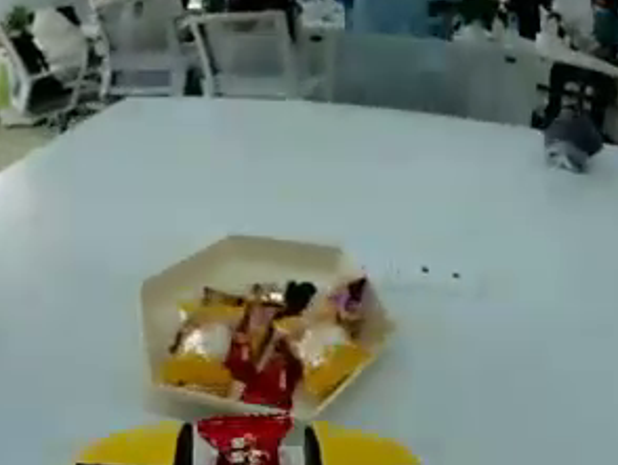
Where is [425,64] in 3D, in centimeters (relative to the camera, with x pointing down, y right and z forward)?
(-41.0, 29.7, 102.2)

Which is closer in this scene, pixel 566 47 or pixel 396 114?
pixel 396 114

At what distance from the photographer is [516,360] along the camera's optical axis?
13.68 inches

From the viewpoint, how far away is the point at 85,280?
0.413m

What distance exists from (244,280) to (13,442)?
0.256 metres

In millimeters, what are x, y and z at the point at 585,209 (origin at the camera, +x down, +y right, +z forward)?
(-31, 427, 588)

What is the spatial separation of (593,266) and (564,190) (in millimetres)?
216

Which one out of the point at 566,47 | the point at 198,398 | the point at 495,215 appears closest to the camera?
the point at 198,398

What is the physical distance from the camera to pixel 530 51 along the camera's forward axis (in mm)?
2344

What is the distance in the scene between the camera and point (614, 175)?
0.712m

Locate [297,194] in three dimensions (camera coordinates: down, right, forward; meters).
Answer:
(-0.050, -0.015, 0.592)

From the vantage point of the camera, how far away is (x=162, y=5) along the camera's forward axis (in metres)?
1.866

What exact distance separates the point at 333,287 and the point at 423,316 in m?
0.089

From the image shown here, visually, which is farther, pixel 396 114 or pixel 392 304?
pixel 396 114

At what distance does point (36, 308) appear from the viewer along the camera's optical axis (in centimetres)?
37.1

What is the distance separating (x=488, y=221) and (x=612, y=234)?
20.4 centimetres

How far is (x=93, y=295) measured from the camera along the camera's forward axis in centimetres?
39.6

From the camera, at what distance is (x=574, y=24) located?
10.507 feet

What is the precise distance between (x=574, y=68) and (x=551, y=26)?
1.372 ft

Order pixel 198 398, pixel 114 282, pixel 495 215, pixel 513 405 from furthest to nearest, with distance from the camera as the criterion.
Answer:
pixel 495 215 > pixel 114 282 > pixel 513 405 > pixel 198 398

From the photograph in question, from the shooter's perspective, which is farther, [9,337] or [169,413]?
[9,337]

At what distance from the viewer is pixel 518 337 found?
371mm

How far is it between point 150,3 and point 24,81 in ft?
2.541
